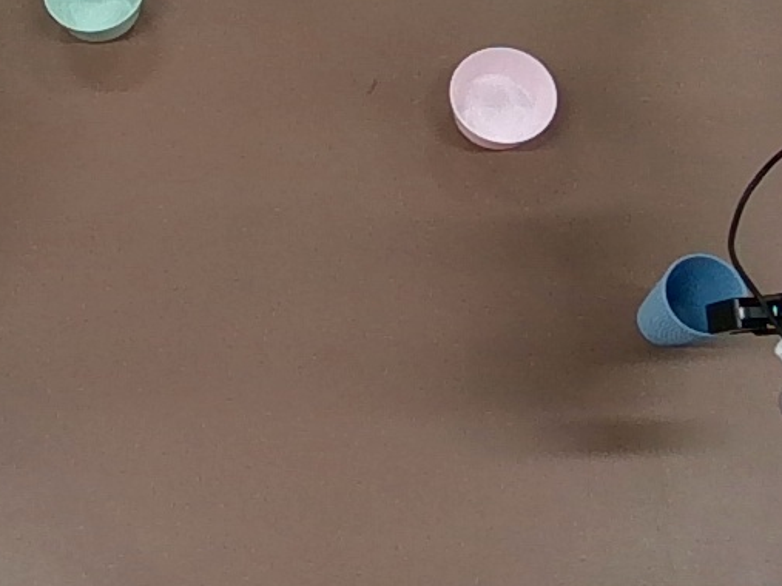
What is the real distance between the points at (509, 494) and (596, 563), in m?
0.103
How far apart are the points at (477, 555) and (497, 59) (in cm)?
55.0
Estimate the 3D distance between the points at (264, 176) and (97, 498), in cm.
39.7
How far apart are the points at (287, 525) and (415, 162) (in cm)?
42.5
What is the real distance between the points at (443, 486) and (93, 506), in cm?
35.7
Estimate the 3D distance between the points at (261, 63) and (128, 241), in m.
0.269
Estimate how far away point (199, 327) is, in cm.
110.2
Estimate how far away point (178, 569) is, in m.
1.012
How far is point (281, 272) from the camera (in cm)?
112.3
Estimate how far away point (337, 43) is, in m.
1.224
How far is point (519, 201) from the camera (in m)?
1.141
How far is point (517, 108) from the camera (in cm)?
118.0
